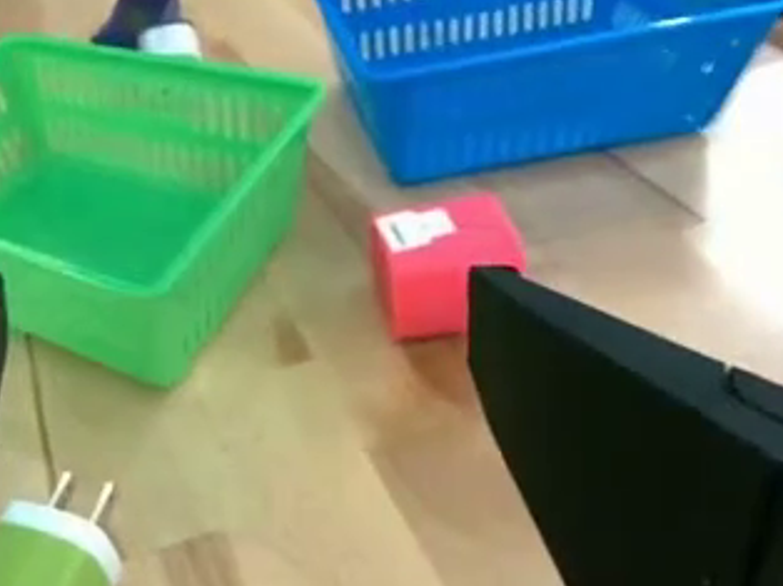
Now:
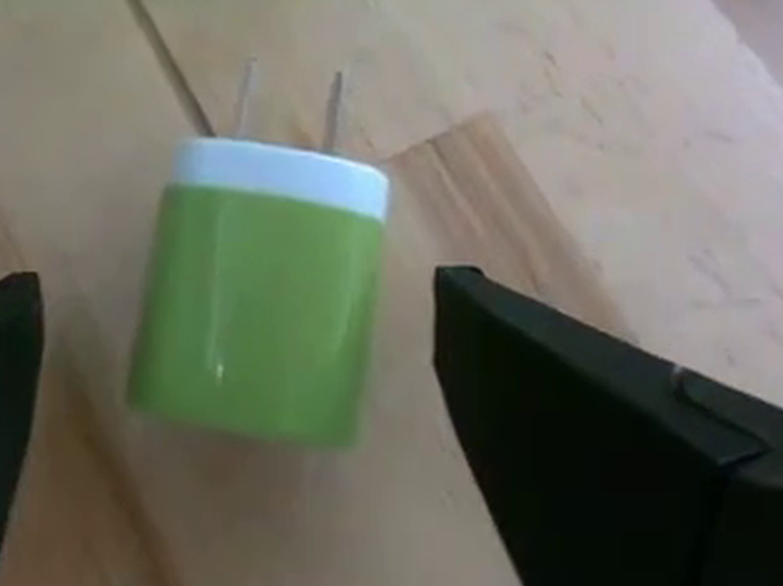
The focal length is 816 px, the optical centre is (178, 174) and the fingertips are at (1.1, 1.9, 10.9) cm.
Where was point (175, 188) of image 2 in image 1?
out of view
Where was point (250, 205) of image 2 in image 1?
[26, 536]
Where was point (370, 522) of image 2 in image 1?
out of view
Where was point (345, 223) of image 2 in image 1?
[70, 551]
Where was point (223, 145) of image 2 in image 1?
[25, 505]
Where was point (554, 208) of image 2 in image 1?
out of view
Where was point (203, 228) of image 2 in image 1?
[1, 547]
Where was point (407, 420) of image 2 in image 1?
out of view
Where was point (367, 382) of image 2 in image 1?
out of view
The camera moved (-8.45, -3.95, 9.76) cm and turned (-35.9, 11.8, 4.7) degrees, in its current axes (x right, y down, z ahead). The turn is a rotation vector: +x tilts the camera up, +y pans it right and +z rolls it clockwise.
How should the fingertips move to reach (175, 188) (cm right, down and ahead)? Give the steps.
Match in image 1: out of view, so can't triangulate
Estimated depth ≈ 10.3 cm
Right of the camera = (x − centre x) × depth / focal length = (175 − 178) × 10.3 / 816 = 0.0 cm
Down from the camera = (y − centre y) × depth / focal length = (188 − 174) × 10.3 / 816 = 0.2 cm
From the fingertips = (right, down, depth) − fingertips = (0.0, 0.2, 10.3) − (1.1, 1.9, 10.9) = (-1.1, -1.7, -0.6) cm
Between the fingers? maybe
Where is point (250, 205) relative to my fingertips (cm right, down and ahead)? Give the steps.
Match in image 1: (26, 536)
Lens distortion: small
With the camera's turn undone = (26, 536) rotated by (35.9, -11.8, -4.7) degrees = (-135, 23)
Parallax in x = -135 − 250 = -385 px
Pixels from centre = -135 − 178 = -313 px
Depth = (focal length × move right − pixels from centre × move ahead) / parallax = (816 × (-8.45) − (-313) × 9.76) / (-385) = (-6895.2 − (-3054.88)) / (-385) = -3840.32 / (-385) = 10.0 cm
Right of the camera = (x − centre x) × depth / focal length = (250 − 178) × 10.0 / 816 = 0.9 cm
Down from the camera = (y − centre y) × depth / focal length = (205 − 174) × 10.0 / 816 = 0.4 cm
From the fingertips = (right, down, depth) − fingertips = (0.9, 0.4, 10.0) − (1.1, 1.9, 10.9) = (-0.2, -1.5, -0.9) cm
Between the fingers? maybe
